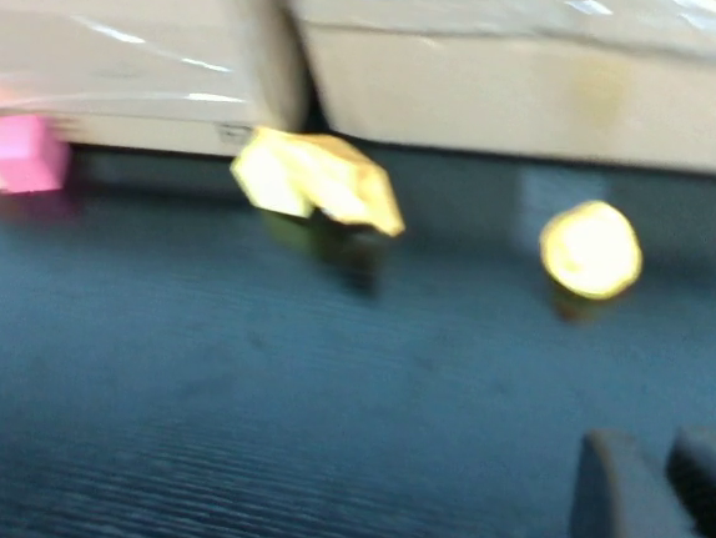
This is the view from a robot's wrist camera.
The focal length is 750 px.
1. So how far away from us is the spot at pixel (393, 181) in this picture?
50.0 cm
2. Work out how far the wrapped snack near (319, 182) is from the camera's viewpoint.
46.5 cm
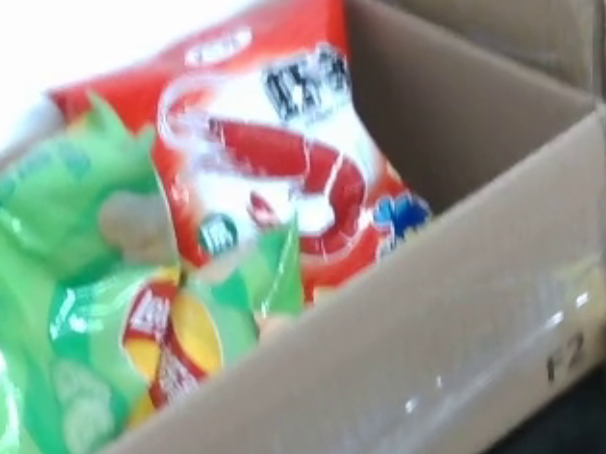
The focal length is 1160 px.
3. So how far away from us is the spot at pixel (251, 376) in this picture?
42.3 cm
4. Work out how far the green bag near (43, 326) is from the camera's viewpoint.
46.1 cm
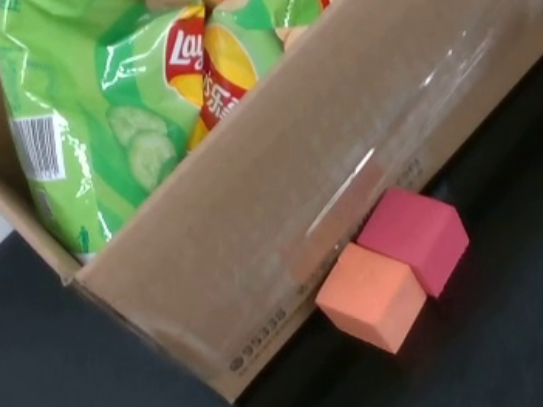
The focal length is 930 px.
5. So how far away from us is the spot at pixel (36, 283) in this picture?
58.4 cm
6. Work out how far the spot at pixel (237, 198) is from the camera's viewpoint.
39.6 cm
